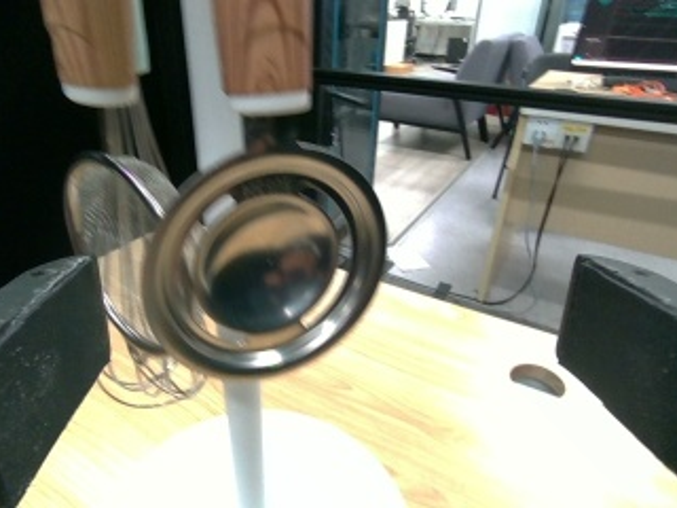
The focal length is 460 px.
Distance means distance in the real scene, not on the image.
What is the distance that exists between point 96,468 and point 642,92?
1.525 metres

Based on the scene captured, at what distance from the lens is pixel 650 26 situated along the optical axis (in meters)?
1.435

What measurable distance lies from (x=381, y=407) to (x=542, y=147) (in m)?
1.247

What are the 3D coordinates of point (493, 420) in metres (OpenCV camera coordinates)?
(0.134, 0.144, 0.409)

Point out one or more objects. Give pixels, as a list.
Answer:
- round-headed utensil (267, 278)

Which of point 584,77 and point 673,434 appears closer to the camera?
point 673,434

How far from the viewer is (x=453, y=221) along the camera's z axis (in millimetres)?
2361

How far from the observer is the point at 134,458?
0.348 metres

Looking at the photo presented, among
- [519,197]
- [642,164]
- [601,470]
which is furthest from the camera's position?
[519,197]

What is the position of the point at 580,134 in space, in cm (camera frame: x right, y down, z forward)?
(68.7, -34.1, 135.7)

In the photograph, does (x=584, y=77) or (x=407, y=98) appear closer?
(x=584, y=77)

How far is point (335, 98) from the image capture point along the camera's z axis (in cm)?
156.5

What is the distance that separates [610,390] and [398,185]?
274.1 centimetres

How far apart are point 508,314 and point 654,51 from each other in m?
0.930

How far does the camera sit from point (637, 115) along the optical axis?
965 mm

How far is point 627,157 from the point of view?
1353 millimetres

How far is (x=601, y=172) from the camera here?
4.583 ft

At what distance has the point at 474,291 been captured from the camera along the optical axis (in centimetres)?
180.3
